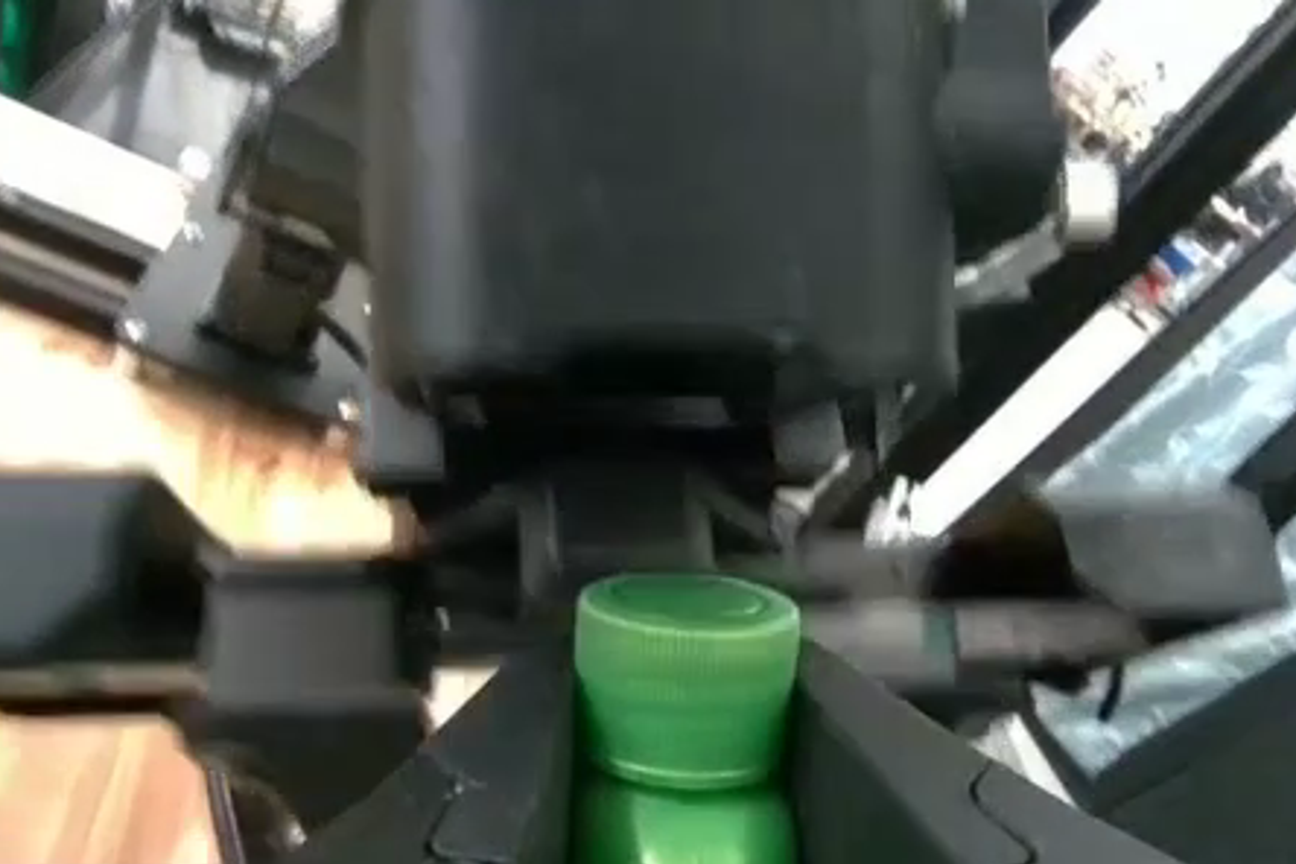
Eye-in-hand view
Can you confirm whether the ribbed green cap at column 675, row 658 is wider than 2 in? Answer yes or no. No
To get to the ribbed green cap at column 675, row 658, what vertical direction in the photo does the small green bottle at column 675, row 847 need to move in? up
